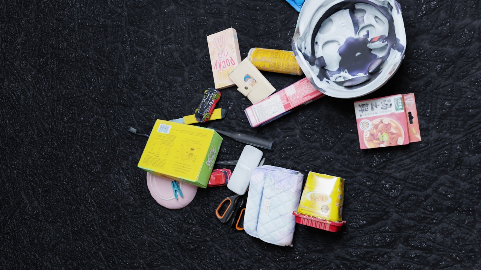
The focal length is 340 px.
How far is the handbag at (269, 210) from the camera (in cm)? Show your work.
Edge pixels: (280, 167), (266, 242)
Actual size parallel to the image plane ~ 19.9 cm
Size in the image = sqrt((280 - 266)**2 + (242 - 167)**2) = 76 px
Depth = focal length * actual size / size in the image = 340 * 19.9 / 76 = 89.0 cm
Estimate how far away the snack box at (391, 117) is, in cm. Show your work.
Edge pixels: (356, 126), (417, 117)
Actual size parallel to the image plane ~ 14.0 cm
Size in the image = sqrt((417 - 356)**2 + (126 - 117)**2) = 62 px
Depth = focal length * actual size / size in the image = 340 * 14.0 / 62 = 76.8 cm
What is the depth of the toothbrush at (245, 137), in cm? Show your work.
Edge pixels: (208, 128), (274, 144)
Actual size parallel to the image plane ~ 19.0 cm
Size in the image = sqrt((274 - 208)**2 + (144 - 128)**2) = 68 px
Depth = focal length * actual size / size in the image = 340 * 19.0 / 68 = 95.0 cm
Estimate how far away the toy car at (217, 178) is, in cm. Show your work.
Edge pixels: (207, 186), (230, 169)
Actual size parallel to the image plane ~ 8.3 cm
Size in the image = sqrt((230 - 207)**2 + (186 - 169)**2) = 29 px
Depth = focal length * actual size / size in the image = 340 * 8.3 / 29 = 97.3 cm
